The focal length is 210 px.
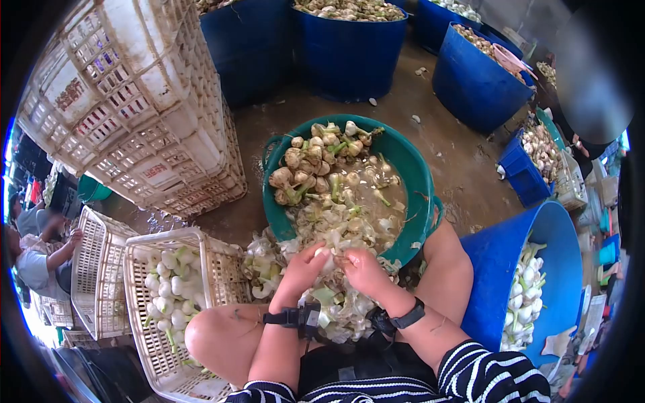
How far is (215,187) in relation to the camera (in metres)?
0.651

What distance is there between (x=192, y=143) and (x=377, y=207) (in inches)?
23.92

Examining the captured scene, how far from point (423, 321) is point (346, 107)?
3.244 feet

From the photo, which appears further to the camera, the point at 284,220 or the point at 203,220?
the point at 203,220

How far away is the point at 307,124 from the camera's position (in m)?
0.695

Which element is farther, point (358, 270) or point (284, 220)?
point (284, 220)

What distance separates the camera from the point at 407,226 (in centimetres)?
66.4

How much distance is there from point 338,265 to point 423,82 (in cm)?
140.3

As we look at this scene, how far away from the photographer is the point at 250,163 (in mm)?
845

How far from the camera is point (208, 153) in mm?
450

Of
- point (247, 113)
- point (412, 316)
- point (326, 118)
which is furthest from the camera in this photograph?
point (247, 113)

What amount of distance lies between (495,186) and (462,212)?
406mm

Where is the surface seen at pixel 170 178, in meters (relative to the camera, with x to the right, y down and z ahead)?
(-0.402, -0.069, 0.450)

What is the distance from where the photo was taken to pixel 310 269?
1.154 ft

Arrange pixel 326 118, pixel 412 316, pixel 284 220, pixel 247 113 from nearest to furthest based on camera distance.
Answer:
1. pixel 412 316
2. pixel 284 220
3. pixel 326 118
4. pixel 247 113

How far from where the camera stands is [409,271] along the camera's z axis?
27.38 inches

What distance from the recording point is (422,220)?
0.618 meters

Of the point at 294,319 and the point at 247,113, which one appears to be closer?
the point at 294,319

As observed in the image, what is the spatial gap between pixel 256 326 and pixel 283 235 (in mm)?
280

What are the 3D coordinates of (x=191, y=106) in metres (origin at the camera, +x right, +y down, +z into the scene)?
(-0.266, -0.203, 0.334)

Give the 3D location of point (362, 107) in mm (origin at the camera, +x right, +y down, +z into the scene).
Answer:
(225, -506, 982)

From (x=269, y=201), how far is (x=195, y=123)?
31.3 centimetres

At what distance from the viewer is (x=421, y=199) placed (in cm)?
64.8
